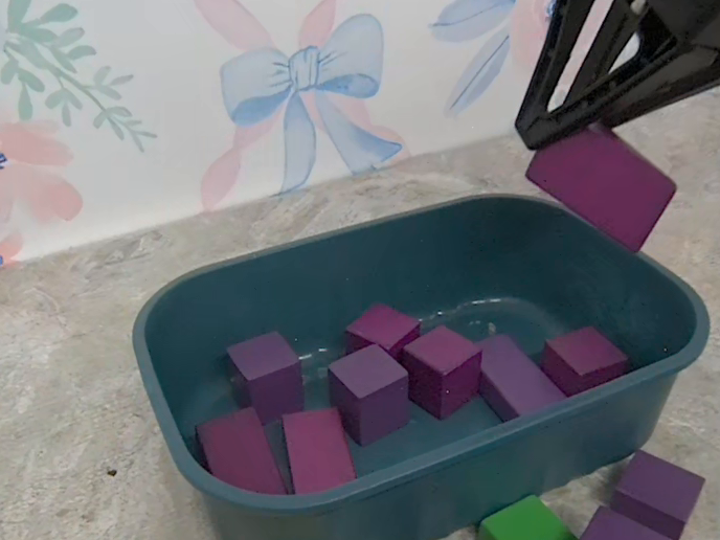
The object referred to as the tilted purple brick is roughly 53 millimetres long.
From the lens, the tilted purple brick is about 286 millimetres away.
